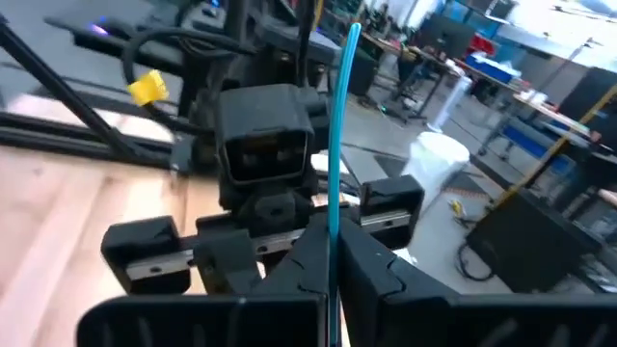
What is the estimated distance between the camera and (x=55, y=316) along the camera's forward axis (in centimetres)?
34.5

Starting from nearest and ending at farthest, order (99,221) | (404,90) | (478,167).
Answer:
(99,221) < (478,167) < (404,90)

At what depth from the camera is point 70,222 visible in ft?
1.456

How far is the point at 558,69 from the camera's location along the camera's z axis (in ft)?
14.310

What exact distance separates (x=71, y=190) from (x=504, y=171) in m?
4.615

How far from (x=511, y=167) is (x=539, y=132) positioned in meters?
0.676

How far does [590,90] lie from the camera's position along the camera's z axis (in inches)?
94.37

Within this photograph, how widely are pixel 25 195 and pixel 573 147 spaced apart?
3286 millimetres

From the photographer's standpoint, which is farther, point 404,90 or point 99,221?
point 404,90

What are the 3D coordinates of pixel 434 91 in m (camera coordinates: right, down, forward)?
(1.903, -1.255, 4.634)

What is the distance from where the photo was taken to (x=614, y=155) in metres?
2.264

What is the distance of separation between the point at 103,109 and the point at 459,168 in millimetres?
2172

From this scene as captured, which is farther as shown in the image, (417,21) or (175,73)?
(417,21)

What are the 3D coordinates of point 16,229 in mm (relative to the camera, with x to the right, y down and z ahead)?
(-380, 71, 407)

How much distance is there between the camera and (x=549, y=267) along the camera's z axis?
196.4 centimetres

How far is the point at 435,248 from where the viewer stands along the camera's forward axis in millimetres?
2231

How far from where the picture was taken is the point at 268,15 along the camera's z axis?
13.75 inches
